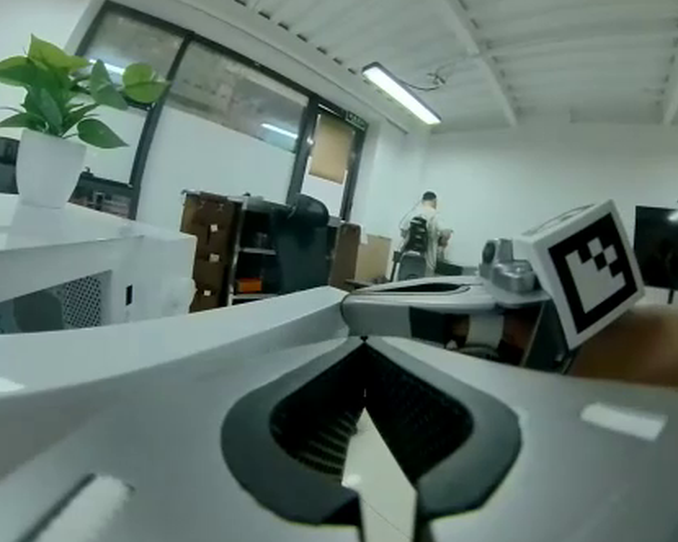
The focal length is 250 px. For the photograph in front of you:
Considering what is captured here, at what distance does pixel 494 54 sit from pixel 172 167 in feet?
10.119

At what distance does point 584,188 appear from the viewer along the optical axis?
175.6cm

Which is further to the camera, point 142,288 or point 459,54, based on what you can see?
point 459,54

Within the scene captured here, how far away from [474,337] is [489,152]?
11.002 ft

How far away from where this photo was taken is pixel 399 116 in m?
2.964

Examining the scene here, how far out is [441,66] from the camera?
5.938 ft

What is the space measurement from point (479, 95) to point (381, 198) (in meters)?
1.827

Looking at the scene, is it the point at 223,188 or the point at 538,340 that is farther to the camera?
the point at 223,188

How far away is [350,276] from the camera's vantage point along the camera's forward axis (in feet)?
6.319

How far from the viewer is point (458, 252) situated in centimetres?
290.8

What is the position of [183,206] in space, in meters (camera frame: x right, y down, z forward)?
(-0.875, -0.328, 1.253)

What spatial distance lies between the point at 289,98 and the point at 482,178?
2568mm

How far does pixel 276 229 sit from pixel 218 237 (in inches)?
14.59

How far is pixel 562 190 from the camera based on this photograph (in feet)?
6.335

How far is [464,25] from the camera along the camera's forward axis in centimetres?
112.8

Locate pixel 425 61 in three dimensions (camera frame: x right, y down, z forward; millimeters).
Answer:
(840, -2085, 1819)

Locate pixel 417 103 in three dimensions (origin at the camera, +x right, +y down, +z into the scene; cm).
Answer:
(76.3, -165.3, 201.1)

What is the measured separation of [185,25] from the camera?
1463 millimetres

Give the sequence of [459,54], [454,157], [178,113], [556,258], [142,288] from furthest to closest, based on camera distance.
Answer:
[454,157], [178,113], [459,54], [142,288], [556,258]

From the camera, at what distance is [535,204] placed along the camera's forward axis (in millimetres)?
2177

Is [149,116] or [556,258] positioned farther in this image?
[149,116]

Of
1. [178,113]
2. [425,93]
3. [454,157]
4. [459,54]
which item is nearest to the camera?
[459,54]

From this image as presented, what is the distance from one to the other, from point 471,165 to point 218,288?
311.1 centimetres
